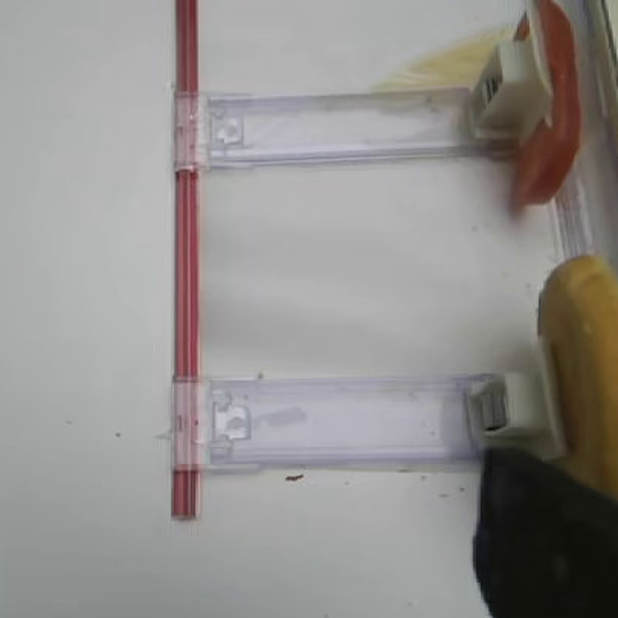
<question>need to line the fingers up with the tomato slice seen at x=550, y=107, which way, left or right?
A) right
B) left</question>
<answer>A</answer>
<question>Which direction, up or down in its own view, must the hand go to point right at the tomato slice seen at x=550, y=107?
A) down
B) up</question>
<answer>B</answer>
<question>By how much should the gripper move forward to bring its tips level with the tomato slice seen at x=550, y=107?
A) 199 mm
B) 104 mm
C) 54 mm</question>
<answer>A</answer>
